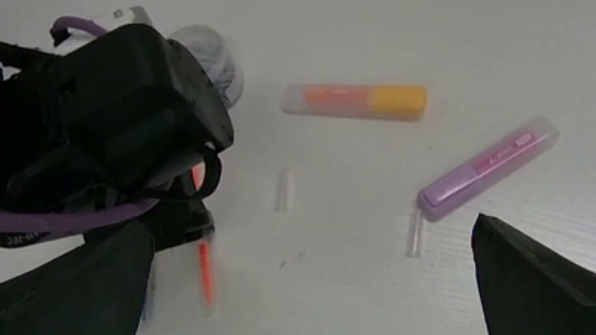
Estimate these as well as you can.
(1) The orange highlighter located at (402,102) on the left side of the tool?
Solution: no
(2) how far to the purple highlighter located at (539,134) from the fingertips
(Unit: inches) Round it.
Solution: 13 inches
(3) tcp to the orange highlighter located at (402,102) along the approach axis, how far
(Unit: inches) Round it.
Solution: 10 inches
